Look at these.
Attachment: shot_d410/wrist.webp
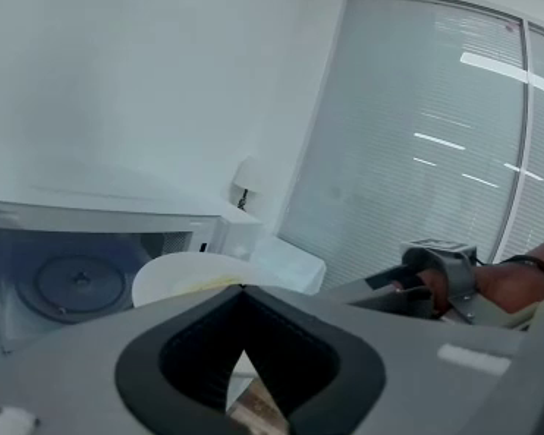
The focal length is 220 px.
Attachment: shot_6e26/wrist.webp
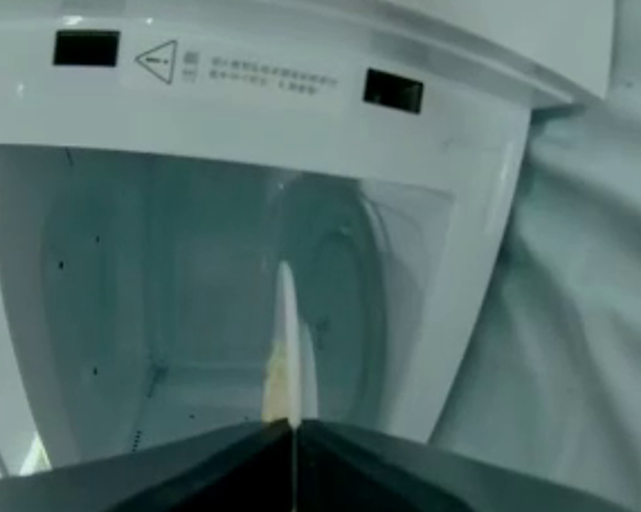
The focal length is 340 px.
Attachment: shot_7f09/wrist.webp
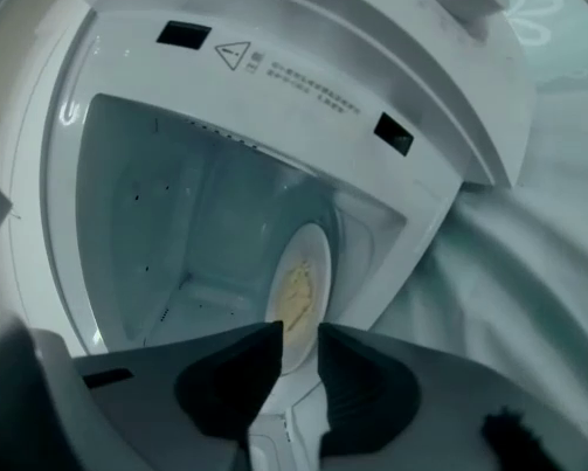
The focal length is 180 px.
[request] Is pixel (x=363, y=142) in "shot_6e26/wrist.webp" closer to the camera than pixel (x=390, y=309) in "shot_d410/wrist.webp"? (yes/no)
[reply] Yes.
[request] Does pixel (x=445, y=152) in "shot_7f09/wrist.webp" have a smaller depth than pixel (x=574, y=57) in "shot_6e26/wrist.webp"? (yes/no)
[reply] Yes.
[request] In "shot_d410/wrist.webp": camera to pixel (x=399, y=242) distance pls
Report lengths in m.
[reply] 1.021
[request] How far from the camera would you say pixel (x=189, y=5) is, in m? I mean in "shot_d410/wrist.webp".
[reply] 0.520
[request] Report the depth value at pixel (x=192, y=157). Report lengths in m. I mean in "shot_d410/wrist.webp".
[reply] 0.864
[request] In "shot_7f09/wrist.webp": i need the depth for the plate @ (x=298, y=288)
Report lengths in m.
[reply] 0.171
